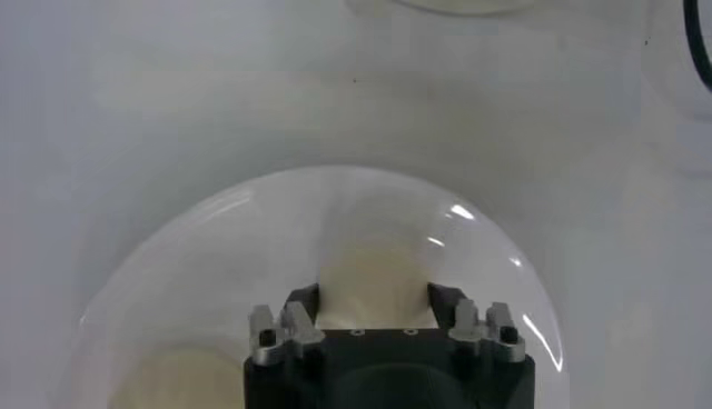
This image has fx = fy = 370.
The Euclidean distance from the pot seen at (373, 283) to the surface at (543, 112) measures 18.5 cm.
Relative to the camera, the pot seen at (373, 283) sits at a depth of 24.1 cm.
The estimated depth of the surface at (543, 112) from the camera is 28.1 cm.
The actual distance between the surface at (353, 25) and the surface at (362, 96) is close to 4.8 cm.
In this image, the depth of the surface at (362, 96) is roughly 25.2 cm.
Along the camera's viewing axis, the surface at (633, 388) is 30.7 cm out.
